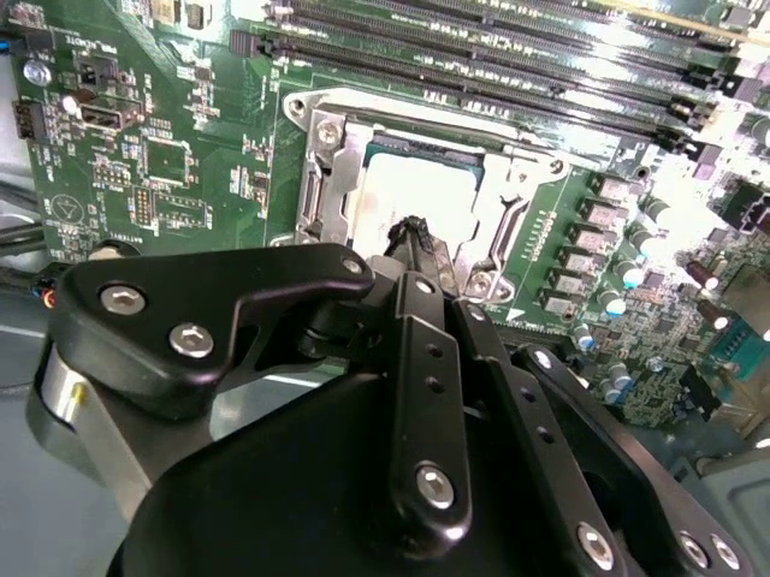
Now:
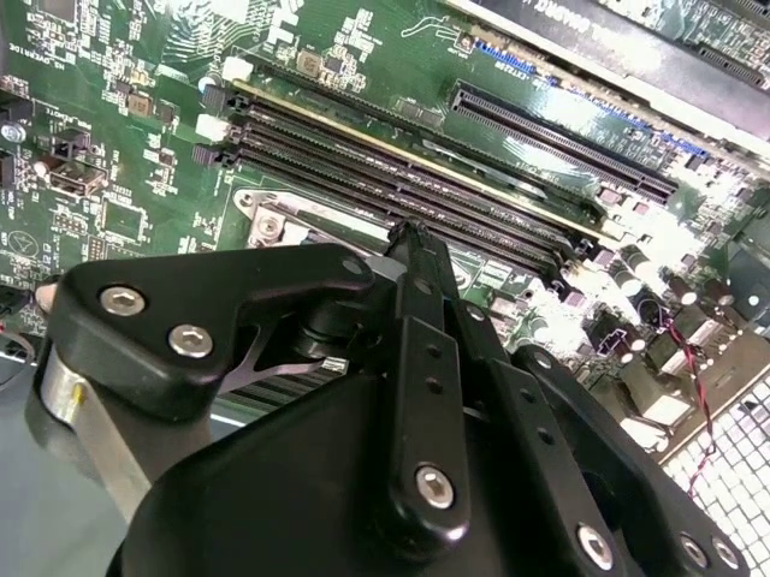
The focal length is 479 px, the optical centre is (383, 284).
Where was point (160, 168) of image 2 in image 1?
[197, 87]
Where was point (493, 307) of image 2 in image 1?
[603, 192]
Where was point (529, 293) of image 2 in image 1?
[643, 172]
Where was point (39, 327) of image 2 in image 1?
hidden
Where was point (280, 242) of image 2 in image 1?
[342, 149]
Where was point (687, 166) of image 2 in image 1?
out of view
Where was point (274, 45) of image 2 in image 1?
out of view
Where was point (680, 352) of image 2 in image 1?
out of view
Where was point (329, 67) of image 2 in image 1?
out of view
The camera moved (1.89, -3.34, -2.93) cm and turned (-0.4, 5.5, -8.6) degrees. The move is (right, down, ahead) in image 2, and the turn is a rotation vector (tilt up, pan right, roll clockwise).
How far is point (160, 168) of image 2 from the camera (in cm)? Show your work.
In image 1: (197, 87)
Lens distortion: small
With the camera's turn undone = (197, 87) rotated by (0.4, -5.5, 8.6) degrees = (175, 45)
Shift in y = 45 - 168 = -123 px
Pixels from centre = 45 - 284 = -239 px
Depth = (focal length * move down - pixels from centre * move ahead) / shift = (479 * (-3.34) - (-239) * (-2.93)) / (-123) = (-1599.86 - 700.27) / (-123) = -2300.13 / (-123) = 18.7 cm
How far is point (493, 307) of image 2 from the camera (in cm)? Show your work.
In image 1: (603, 192)
Lens distortion: small
With the camera's turn undone = (603, 192) rotated by (0.4, -5.5, 8.6) degrees = (561, 222)
Shift in y = 222 - 307 = -85 px
Pixels from centre = 222 - 284 = -62 px
Depth = (focal length * move down - pixels from centre * move ahead) / shift = (479 * (-3.34) - (-62) * (-2.93)) / (-85) = (-1599.86 - 181.66) / (-85) = -1781.52 / (-85) = 21.0 cm
